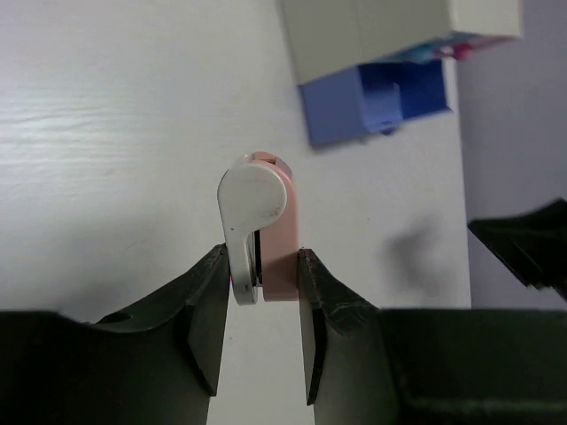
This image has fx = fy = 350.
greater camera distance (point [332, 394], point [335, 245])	point [335, 245]
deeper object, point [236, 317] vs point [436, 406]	point [236, 317]
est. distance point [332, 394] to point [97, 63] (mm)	256
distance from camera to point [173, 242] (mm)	273
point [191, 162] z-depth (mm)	285
